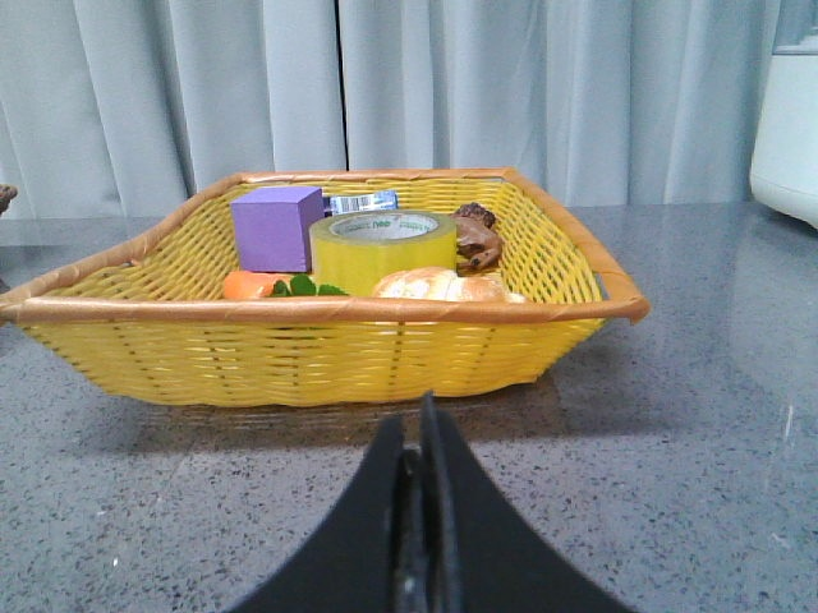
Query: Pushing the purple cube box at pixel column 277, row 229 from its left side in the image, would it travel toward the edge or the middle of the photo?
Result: the middle
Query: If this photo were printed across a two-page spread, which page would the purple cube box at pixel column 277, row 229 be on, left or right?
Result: left
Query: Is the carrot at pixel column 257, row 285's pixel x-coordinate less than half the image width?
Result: yes
